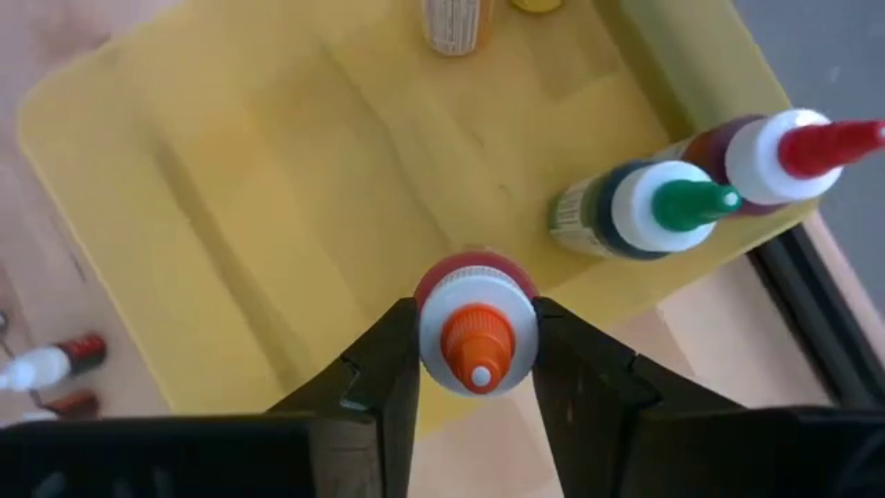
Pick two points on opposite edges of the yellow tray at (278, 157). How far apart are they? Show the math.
Actual span ≈ 32.7 cm
Opposite edges: (80, 241), (769, 74)
Span in the image = sqrt((769 - 80)^2 + (241 - 74)^2) = 709 px
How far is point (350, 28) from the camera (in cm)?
23.2
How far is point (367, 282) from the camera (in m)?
0.23
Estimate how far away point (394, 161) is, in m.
0.23
